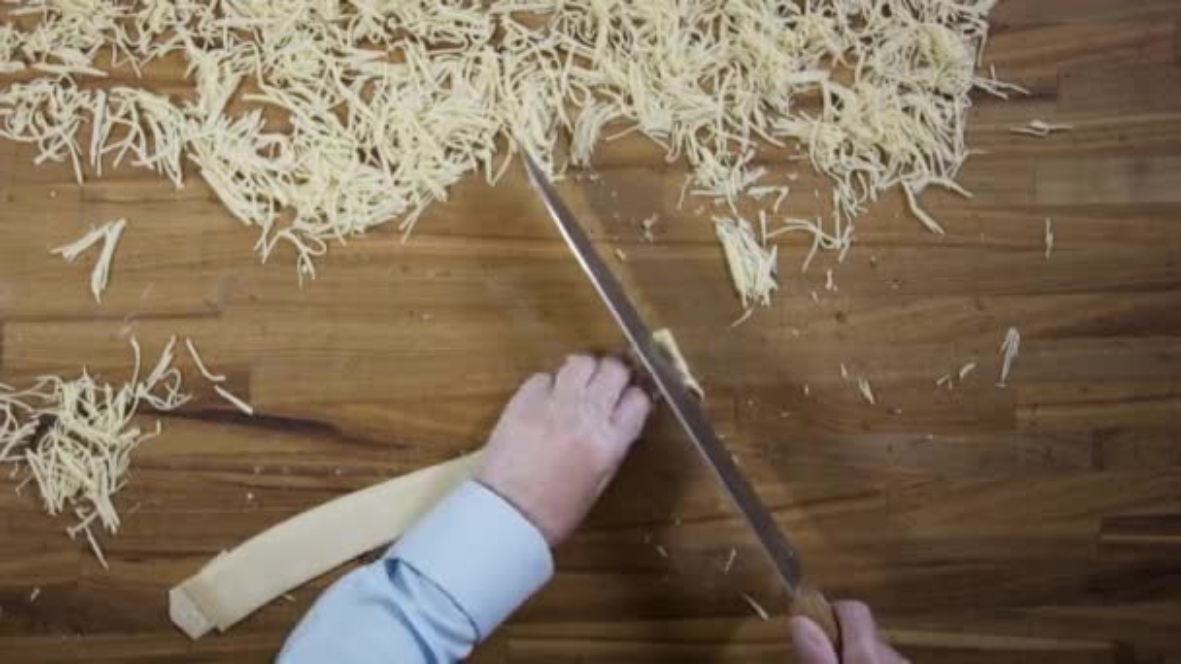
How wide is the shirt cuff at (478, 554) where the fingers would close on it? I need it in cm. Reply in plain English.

The width across the shirt cuff at (478, 554) works out to 8.9cm.

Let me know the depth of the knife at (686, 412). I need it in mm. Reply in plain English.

The distance between the lens and the knife at (686, 412) is 1189mm.

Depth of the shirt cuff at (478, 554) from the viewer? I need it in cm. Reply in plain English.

The camera is separated from the shirt cuff at (478, 554) by 116.5cm.

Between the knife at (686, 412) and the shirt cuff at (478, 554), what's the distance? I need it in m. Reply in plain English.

Measured point to point, the knife at (686, 412) and the shirt cuff at (478, 554) are 0.169m apart.

